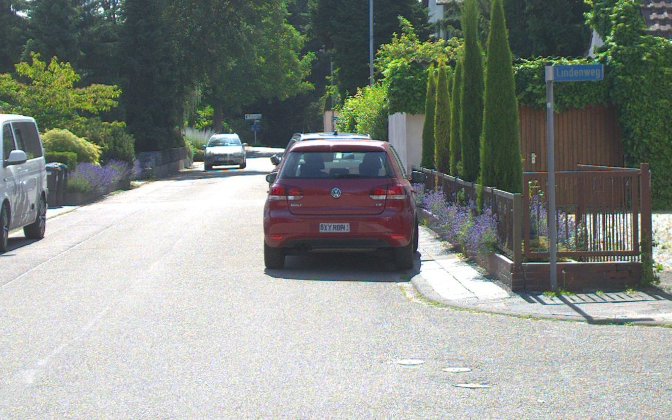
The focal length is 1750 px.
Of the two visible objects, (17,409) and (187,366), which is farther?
(187,366)

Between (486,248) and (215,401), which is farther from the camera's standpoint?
(486,248)

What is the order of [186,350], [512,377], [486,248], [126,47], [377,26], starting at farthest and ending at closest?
[377,26]
[126,47]
[486,248]
[186,350]
[512,377]

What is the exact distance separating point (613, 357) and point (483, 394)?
6.18ft

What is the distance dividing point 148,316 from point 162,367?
3.18 m

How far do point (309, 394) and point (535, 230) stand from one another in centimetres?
656

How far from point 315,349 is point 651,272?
5.12 metres

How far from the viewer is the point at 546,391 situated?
417 inches

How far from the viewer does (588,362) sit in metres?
11.8

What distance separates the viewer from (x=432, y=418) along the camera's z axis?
9.51 metres

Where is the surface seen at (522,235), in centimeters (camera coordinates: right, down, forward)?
(185, 25, 1725)

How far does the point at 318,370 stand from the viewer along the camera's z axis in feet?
37.4

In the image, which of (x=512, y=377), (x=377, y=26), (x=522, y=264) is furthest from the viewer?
(x=377, y=26)

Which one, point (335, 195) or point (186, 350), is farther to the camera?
point (335, 195)

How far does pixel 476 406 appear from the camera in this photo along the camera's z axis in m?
9.98

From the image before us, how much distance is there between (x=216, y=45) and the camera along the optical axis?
68710mm

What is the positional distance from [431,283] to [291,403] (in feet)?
27.5

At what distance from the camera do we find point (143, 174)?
49.5m

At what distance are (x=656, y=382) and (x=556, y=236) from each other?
7157 mm

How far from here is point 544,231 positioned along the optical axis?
717 inches

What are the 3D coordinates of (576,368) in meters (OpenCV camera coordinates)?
(1.60, 1.04, 11.62)

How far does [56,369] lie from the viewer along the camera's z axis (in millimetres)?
11705

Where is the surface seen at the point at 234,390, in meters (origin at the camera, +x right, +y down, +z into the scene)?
(-0.62, 1.09, 10.66)
